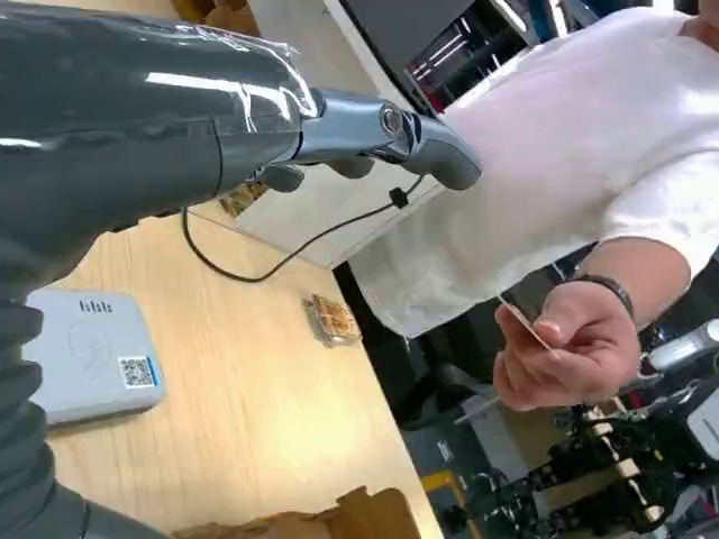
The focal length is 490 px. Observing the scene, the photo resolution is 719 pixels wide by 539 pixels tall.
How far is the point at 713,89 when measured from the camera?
61.0cm

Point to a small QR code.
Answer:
(137,373)

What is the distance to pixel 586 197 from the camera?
66.6 centimetres

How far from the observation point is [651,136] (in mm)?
625

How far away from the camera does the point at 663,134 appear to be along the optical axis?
619 millimetres

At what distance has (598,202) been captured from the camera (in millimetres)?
664
